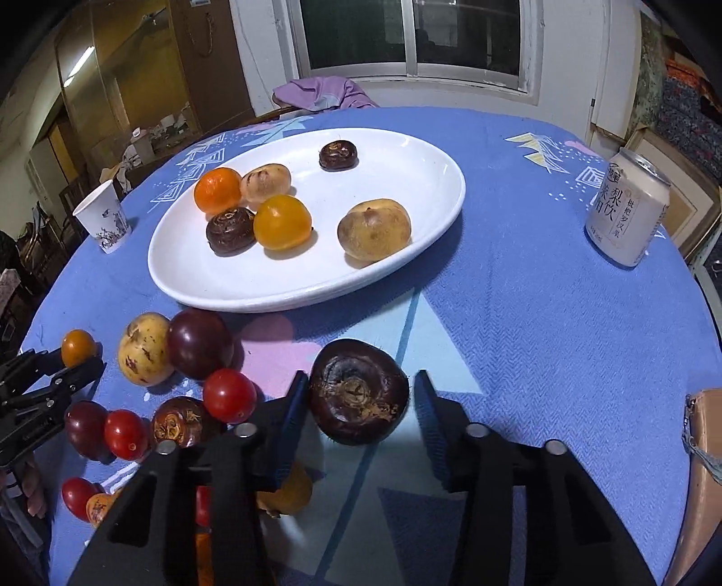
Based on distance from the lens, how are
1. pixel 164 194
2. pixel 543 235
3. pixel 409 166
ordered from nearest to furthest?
1. pixel 543 235
2. pixel 409 166
3. pixel 164 194

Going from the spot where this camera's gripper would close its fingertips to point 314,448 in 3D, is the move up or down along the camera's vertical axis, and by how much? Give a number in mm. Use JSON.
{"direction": "down", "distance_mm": 27}

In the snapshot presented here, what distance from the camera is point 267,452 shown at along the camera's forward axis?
70mm

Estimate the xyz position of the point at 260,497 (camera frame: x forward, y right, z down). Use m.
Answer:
(0.081, -0.039, 0.072)

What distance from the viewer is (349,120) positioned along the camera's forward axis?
0.37 metres

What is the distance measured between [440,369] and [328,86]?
1082mm

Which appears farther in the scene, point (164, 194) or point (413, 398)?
point (164, 194)

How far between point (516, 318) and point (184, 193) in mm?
302

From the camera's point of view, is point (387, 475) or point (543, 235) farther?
point (543, 235)

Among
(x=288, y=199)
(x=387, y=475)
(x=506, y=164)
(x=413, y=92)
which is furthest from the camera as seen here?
(x=413, y=92)

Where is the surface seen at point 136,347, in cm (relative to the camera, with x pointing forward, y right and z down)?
(11.1, -12.1, 2.1)

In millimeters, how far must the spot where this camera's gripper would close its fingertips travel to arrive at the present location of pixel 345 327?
35

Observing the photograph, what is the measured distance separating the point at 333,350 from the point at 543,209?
228 millimetres

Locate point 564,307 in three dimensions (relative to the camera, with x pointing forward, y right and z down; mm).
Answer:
(143, 129, 0)

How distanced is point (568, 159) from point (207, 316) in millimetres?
450

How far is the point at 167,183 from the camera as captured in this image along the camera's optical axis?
0.36 meters

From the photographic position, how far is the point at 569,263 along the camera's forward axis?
0.17 metres

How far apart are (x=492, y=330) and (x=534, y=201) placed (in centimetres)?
16.4

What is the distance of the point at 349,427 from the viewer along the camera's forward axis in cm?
10.3

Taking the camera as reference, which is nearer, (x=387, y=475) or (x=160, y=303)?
(x=387, y=475)

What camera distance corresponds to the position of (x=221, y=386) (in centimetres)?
10.9

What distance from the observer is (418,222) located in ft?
0.60

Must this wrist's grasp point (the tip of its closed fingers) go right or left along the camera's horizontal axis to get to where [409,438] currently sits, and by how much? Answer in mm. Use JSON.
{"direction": "right", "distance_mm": 19}

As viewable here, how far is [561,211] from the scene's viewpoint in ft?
0.67

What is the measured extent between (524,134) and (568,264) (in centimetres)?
30.8

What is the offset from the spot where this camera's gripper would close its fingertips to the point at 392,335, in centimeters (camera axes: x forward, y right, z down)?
(1.5, 1.5, -2.2)

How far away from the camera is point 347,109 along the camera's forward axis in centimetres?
41.3
